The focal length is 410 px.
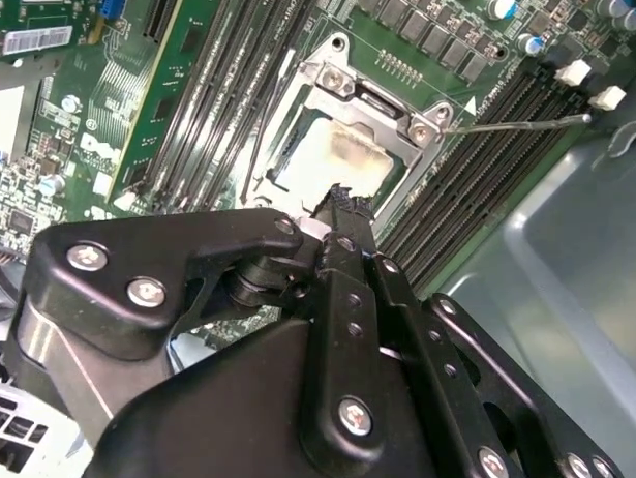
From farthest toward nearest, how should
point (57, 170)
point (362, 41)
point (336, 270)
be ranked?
point (57, 170)
point (362, 41)
point (336, 270)

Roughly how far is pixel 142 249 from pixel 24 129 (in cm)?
16.1

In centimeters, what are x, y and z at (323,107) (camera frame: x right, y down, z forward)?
(0.2, -5.8, 18.0)

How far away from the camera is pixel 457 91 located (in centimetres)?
18.2

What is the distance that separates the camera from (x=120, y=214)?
217 mm

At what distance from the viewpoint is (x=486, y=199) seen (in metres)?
0.21

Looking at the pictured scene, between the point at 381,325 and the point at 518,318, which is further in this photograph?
the point at 518,318

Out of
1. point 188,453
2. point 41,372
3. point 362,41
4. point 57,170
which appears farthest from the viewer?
point 57,170

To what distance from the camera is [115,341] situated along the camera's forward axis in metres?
0.07

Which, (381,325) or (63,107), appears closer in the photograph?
(381,325)

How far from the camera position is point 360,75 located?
176 millimetres

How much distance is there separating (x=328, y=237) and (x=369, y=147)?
77 millimetres

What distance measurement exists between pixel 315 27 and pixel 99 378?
0.16m

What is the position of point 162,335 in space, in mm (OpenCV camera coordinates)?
(-26, 16, 68)

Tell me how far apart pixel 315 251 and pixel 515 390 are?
0.06 meters

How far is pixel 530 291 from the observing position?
182 millimetres

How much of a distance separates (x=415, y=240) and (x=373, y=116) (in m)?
0.07

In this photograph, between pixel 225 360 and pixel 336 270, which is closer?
pixel 225 360

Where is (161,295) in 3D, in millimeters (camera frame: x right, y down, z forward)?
(-27, 10, 70)

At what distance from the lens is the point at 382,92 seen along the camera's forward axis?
178 millimetres

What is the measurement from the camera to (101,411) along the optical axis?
0.196 feet

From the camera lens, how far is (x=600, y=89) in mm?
166

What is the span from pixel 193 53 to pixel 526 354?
184 millimetres
